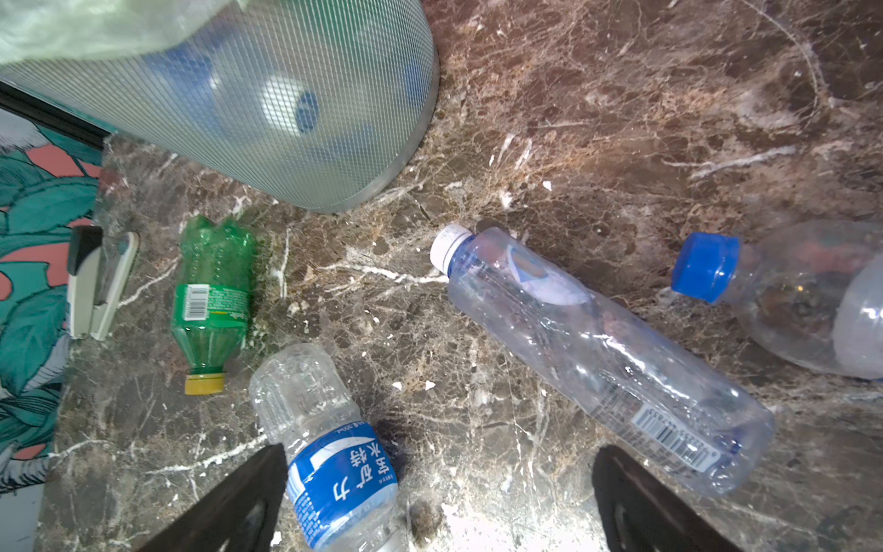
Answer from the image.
In this shot, the vertical image direction of the green bottle seen at (213, 296) with respect to the grey-green bin seen at (239, 95) is down.
To line the green bottle seen at (213, 296) up with the gripper, the robot's other arm would have to move it in this image to the right.
Looking at the grey-green bin seen at (239, 95), you'd find the gripper off to the right in this shot.
toward the grey-green bin seen at (239, 95), the camera-relative depth direction for the green bottle seen at (213, 296): closer
